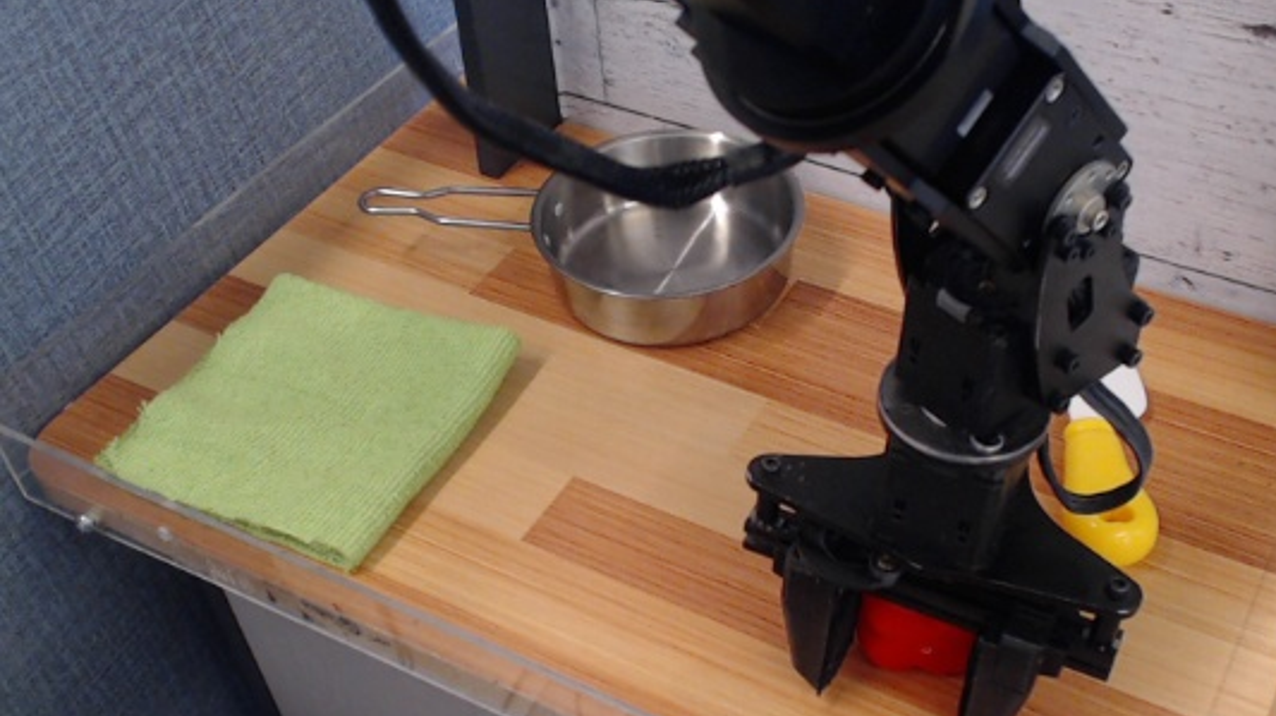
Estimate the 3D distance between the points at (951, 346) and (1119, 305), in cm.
3.6
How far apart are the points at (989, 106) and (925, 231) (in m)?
0.070
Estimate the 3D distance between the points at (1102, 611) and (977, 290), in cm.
9.3
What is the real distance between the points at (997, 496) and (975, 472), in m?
0.017
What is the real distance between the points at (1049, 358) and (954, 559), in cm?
7.2
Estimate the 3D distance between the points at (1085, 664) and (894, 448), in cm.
8.1
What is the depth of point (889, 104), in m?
0.214
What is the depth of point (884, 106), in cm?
21.4
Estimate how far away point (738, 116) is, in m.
0.227
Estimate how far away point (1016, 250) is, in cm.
27.3
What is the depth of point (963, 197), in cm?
25.4
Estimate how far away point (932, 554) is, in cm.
35.5
